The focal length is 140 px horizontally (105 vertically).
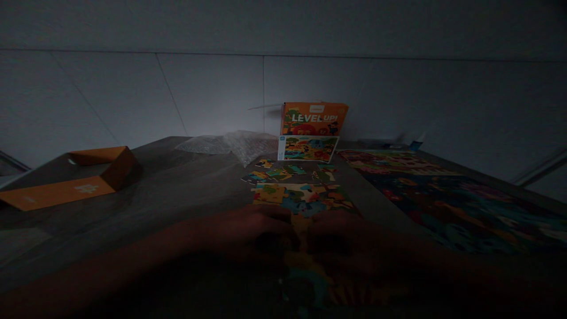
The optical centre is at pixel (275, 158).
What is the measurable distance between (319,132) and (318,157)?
0.115 metres

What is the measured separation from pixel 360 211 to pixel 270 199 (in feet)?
0.580

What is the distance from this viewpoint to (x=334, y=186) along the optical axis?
1.081 feet

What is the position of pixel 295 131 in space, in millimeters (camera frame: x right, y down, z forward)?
(68, -125, 470)

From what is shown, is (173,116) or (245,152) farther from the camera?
(173,116)

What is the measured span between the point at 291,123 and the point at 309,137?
92mm

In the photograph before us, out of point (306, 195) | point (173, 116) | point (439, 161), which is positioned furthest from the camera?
point (173, 116)

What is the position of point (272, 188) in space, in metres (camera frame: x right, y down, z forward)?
(-0.009, 0.091, 0.321)

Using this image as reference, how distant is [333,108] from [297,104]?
114mm

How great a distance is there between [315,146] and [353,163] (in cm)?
16.0

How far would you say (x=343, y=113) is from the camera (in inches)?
17.08

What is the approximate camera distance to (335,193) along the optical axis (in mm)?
304

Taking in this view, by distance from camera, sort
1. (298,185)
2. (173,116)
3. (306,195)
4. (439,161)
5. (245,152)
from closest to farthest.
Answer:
1. (306,195)
2. (298,185)
3. (245,152)
4. (439,161)
5. (173,116)

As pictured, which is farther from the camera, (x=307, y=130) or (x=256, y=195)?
(x=307, y=130)

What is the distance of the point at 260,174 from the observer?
0.386m

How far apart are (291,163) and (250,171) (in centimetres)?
13.9

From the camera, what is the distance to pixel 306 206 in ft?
0.888

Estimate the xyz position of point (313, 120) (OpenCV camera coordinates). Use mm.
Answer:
(121, -165, 446)

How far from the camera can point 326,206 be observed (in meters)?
0.272

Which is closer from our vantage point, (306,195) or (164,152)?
(306,195)

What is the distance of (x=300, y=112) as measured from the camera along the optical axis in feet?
1.414

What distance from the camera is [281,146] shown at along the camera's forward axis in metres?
0.434

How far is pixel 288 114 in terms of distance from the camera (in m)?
0.435
